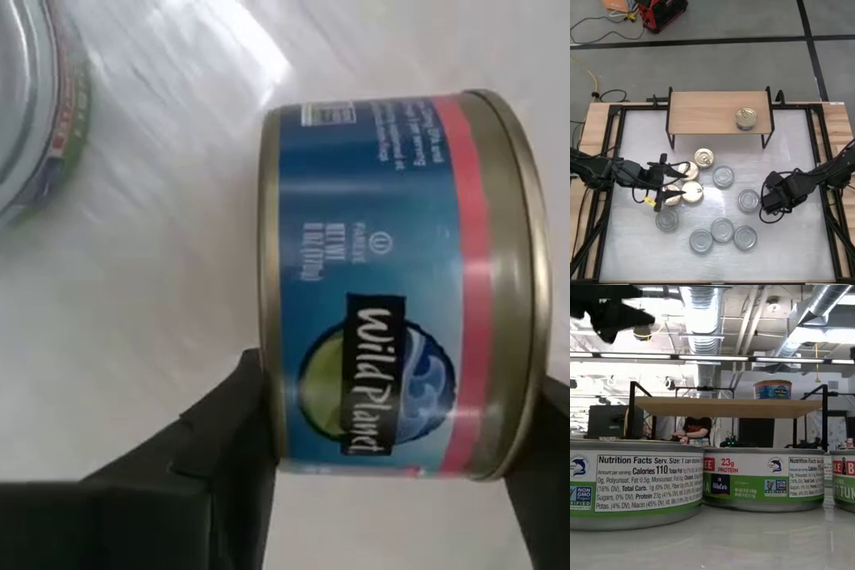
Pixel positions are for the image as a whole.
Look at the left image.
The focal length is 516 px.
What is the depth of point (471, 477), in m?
0.09
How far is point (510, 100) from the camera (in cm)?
16.8
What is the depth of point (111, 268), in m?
0.15
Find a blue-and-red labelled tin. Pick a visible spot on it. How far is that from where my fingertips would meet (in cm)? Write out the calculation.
Where the fingertips would meet: at (389, 375), depth ≈ 10.9 cm
Blue-and-red labelled tin: at (402, 285), depth ≈ 7.9 cm
Forward = object depth − fingertip depth = 7.9 − 10.9 = -3.0 cm
Right of the fingertips ≈ -0.1 cm
Down from the fingertips ≈ -1.9 cm
Total distance = √(forward² + right² + down²) = √((-3.0)² + (-0.1)² + (-1.9)²) = 3.6 cm
